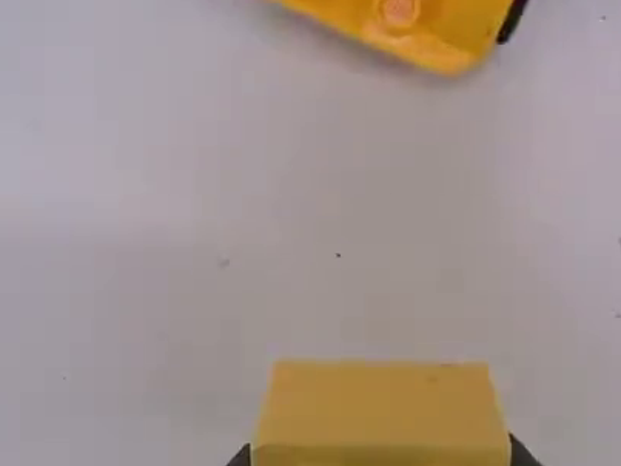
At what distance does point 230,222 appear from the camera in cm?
15.2

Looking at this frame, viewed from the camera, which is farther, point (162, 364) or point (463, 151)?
point (162, 364)

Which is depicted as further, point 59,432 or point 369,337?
point 59,432

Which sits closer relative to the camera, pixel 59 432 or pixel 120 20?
pixel 120 20

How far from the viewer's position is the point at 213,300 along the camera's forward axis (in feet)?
0.51

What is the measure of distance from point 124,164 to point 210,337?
48 millimetres

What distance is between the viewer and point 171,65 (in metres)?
0.15

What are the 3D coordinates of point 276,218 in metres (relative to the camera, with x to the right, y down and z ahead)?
(-0.008, -0.004, 0.149)

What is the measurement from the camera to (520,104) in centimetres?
13.4

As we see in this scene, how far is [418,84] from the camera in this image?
13.8 cm

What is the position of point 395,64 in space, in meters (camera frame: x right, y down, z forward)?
(0.020, -0.039, 0.138)

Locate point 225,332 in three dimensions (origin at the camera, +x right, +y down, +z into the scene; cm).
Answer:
(-2.1, 2.5, 15.7)

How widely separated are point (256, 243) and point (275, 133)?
0.03 m

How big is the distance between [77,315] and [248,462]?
9.8 cm

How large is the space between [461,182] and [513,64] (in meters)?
0.03

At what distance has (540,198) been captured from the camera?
13.6cm

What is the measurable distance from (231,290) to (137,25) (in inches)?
2.66

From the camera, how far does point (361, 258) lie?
0.481 ft

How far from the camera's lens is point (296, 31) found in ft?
0.47

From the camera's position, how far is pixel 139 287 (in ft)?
0.52

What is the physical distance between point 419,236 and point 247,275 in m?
0.04
